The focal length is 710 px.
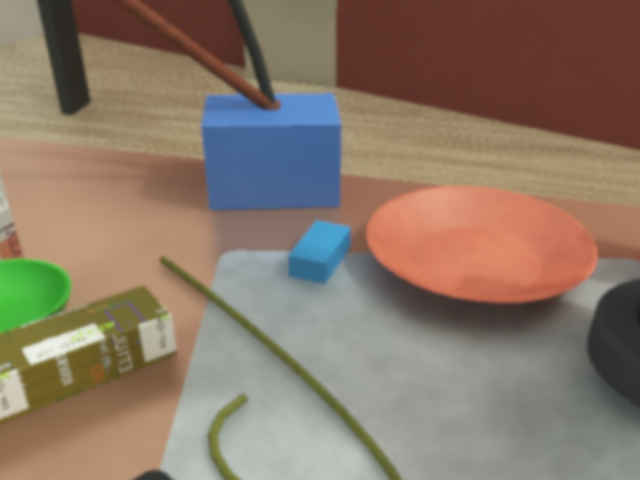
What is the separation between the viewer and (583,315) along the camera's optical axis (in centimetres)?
52.9

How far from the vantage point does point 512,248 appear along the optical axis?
1.990ft

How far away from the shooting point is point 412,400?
0.449 meters

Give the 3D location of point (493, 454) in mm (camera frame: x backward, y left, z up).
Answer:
(-409, -104, -127)

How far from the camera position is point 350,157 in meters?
2.708

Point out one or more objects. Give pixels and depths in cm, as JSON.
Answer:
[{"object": "plate", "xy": [482, 244], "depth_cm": 61.2}]

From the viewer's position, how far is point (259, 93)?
0.650m

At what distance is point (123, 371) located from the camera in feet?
1.543

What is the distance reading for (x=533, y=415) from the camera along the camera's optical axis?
1.433ft

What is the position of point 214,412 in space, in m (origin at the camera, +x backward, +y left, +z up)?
(-0.442, 0.065, -0.108)

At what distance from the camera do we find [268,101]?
0.656 m
